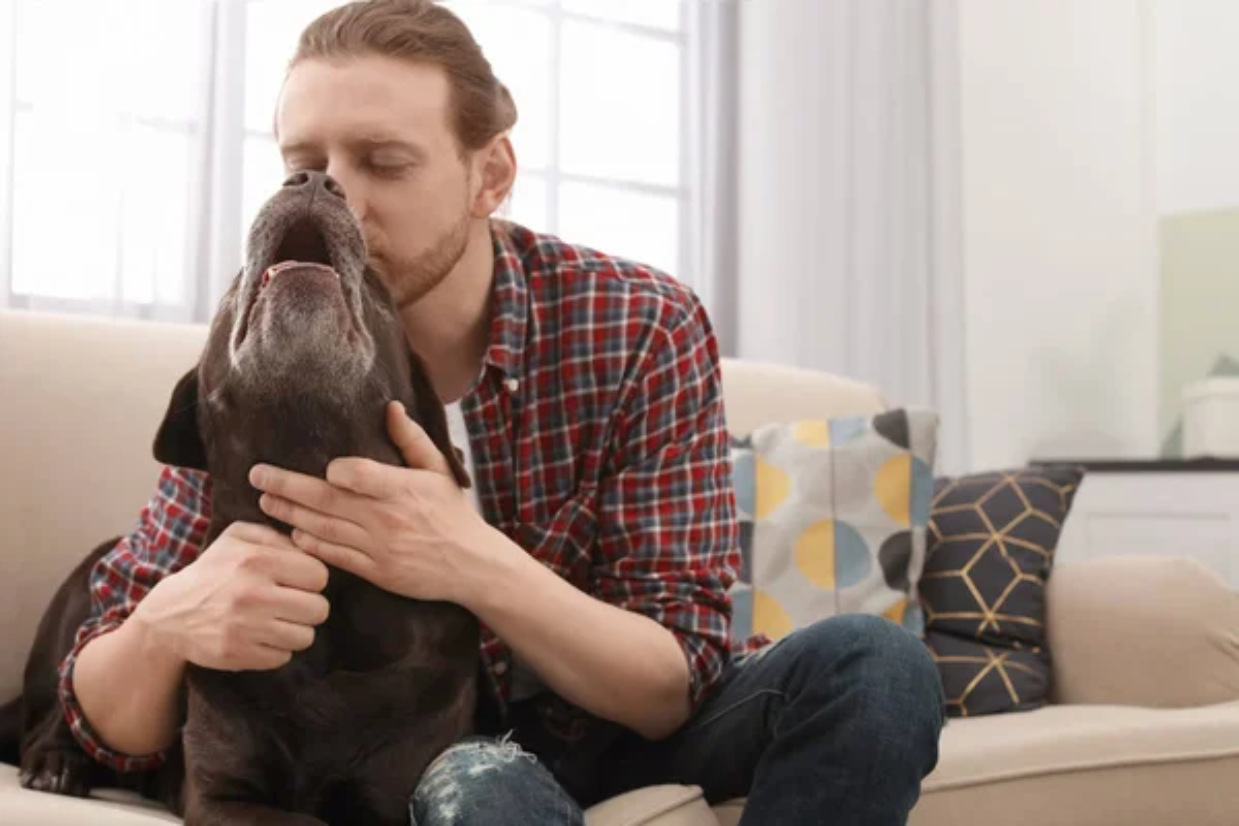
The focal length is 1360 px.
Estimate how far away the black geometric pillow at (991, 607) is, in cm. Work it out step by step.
Opposite edges: (1009, 469), (973, 716)
Real span ~ 38.8 cm
Apparent span = sqrt((1009 - 973)**2 + (716 - 469)**2) = 250 px
Depth = focal length * real span / apparent span = 1360 * 38.8 / 250 = 211.1 cm
